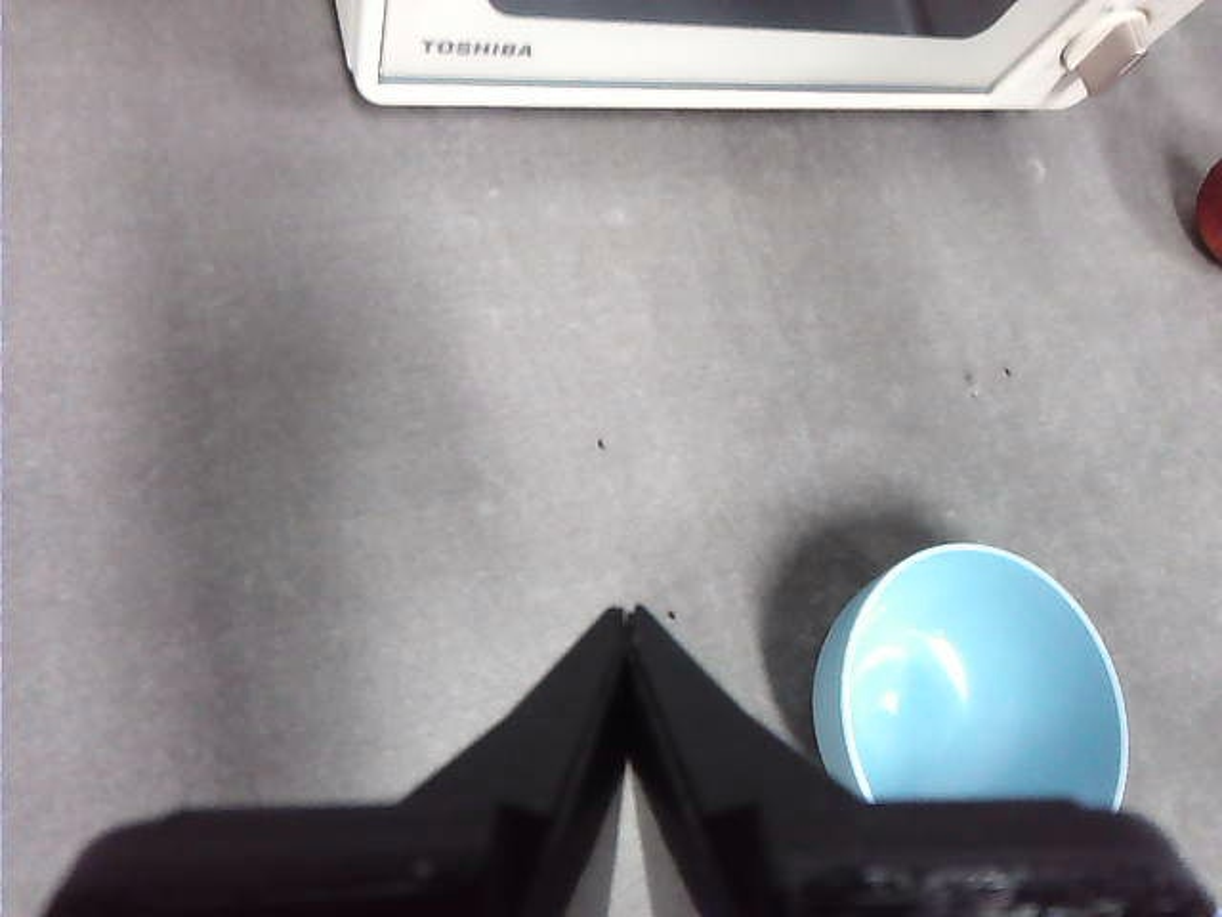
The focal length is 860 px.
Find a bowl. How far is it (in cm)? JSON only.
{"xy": [972, 677], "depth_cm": 36.5}
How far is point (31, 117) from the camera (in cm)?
31.1
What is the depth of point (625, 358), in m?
0.360
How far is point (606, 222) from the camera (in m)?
0.376
